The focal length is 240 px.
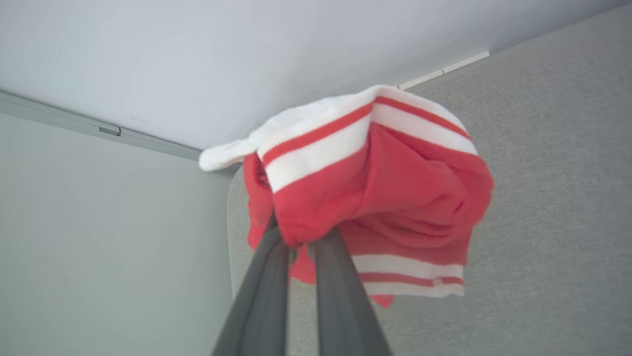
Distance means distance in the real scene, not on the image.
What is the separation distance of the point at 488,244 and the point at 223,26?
0.410 m

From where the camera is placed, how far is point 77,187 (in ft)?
1.199

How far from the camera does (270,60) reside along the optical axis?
0.391 metres

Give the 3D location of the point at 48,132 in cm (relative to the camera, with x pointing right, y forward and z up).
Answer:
(-40.5, 34.8, 5.7)

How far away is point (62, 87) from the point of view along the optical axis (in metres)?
0.353

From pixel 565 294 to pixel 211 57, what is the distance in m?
0.508

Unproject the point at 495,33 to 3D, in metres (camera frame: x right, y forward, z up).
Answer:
(0.293, 0.382, 0.221)

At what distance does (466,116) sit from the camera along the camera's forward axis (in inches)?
11.27

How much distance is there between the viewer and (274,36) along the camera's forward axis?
1.147 feet

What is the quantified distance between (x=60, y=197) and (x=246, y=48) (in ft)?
1.162

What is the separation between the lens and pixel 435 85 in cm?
31.7

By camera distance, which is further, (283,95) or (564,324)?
(283,95)

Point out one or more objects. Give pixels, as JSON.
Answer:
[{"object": "garment", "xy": [385, 198]}]

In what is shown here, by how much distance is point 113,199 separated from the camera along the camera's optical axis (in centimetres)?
40.9

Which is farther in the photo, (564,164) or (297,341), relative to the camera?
(297,341)

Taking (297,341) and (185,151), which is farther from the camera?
(185,151)

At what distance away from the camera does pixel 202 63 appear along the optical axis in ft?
1.242

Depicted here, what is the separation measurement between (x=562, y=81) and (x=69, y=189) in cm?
66.7
